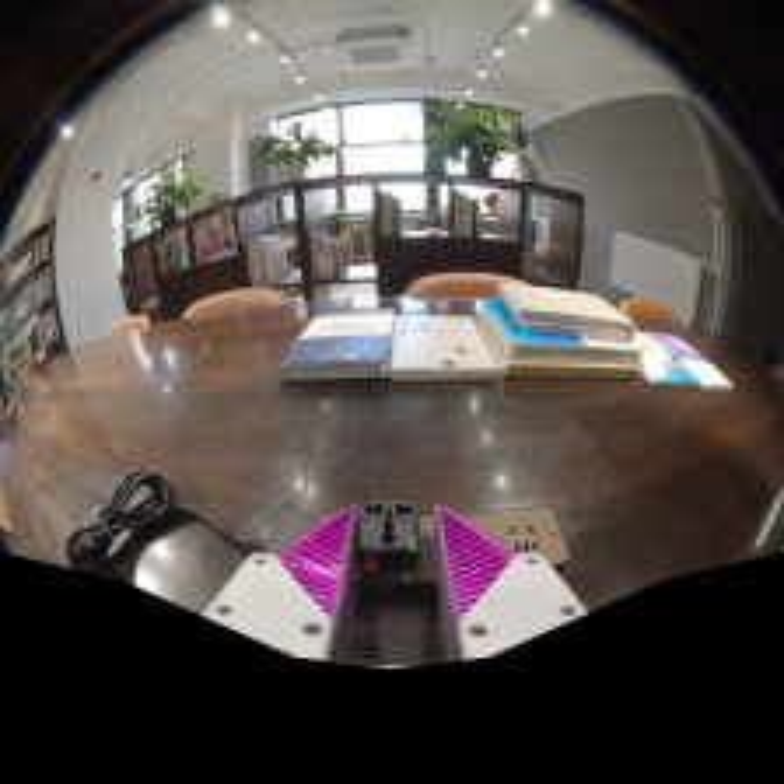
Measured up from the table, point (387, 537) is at 57 mm.
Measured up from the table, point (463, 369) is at 16 mm.
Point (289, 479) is 0 mm above the table.
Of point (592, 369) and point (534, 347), point (534, 347) is higher.
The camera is 224 mm above the table.
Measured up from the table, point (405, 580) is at 33 mm.
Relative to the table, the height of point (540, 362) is 23 mm.
